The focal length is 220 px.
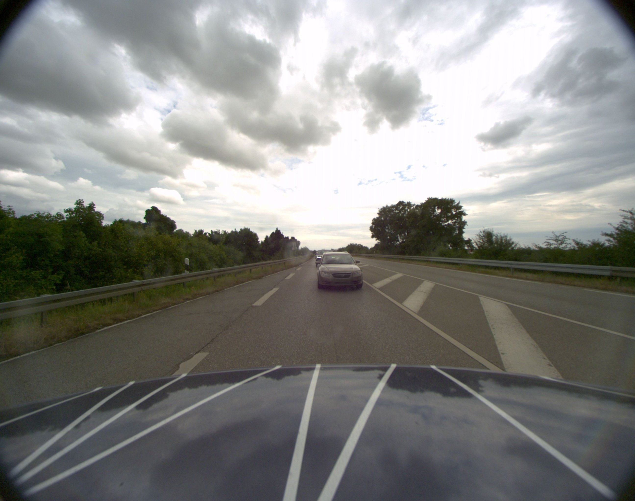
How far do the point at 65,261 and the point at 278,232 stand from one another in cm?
3975

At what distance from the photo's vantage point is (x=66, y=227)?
13.3 metres

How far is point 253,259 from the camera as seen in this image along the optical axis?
58.2m

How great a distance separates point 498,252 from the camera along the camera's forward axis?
14.4m

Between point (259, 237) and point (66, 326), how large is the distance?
54.2 metres

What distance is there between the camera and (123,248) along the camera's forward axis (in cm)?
1549

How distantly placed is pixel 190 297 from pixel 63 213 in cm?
1347

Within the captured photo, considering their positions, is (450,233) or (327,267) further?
(450,233)

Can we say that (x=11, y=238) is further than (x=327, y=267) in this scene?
Yes

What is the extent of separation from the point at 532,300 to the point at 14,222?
23.5 meters

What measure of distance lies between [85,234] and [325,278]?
1614 centimetres

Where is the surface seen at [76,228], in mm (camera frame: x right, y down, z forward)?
(-14917, -1521, 13707)

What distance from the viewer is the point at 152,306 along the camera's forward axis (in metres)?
6.69

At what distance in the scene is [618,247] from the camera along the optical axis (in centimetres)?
877

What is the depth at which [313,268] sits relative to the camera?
2011 cm

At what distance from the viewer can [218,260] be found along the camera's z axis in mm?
27679

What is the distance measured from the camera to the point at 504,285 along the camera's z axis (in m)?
9.15

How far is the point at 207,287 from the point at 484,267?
17.1m

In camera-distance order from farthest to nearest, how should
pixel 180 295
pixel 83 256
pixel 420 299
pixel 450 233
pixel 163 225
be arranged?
pixel 450 233 → pixel 163 225 → pixel 83 256 → pixel 180 295 → pixel 420 299

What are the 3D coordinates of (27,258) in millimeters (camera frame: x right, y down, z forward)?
(-14522, 296, 11125)

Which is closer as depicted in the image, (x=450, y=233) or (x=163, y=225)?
(x=163, y=225)

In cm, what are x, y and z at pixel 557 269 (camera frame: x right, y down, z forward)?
(969, 66, 906)

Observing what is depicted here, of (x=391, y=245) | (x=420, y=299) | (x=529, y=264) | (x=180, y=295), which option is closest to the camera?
(x=420, y=299)
